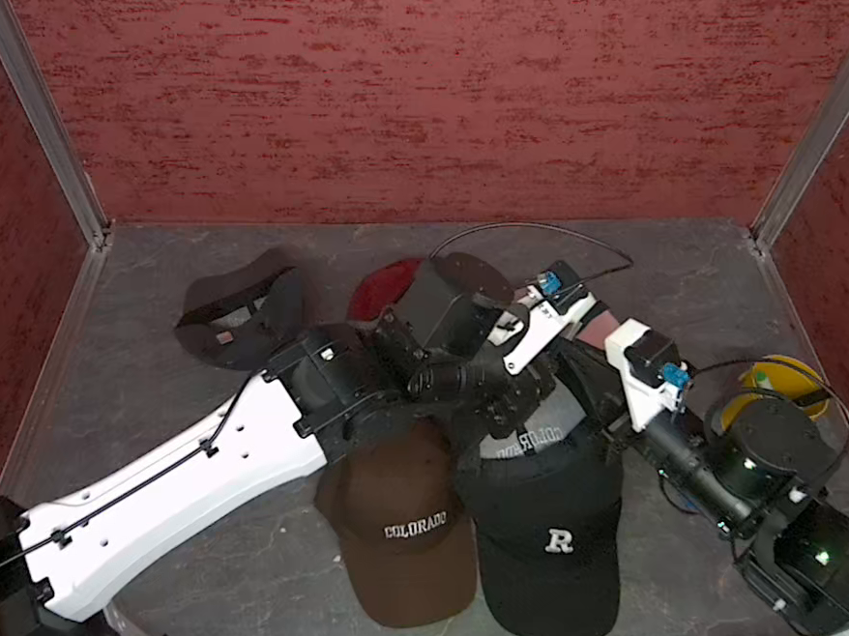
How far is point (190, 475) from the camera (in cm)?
42.9
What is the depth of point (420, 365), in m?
0.476
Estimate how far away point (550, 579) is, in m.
0.847
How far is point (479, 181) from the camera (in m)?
1.184
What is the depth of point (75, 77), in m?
1.039
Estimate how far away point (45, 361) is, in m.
1.114
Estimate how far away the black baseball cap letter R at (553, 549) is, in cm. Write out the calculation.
Endpoints: (482, 549), (624, 549)
Actual span ≈ 18.0 cm
Span in the image = 624 - 482 = 142 px
Focal length ≈ 700 px
Depth = focal length * actual span / span in the image = 700 * 18.0 / 142 = 88.7 cm
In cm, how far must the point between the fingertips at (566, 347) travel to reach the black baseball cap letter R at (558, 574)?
34.9
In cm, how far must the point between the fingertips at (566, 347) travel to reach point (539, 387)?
11.0
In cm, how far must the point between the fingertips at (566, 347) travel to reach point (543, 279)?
14.9
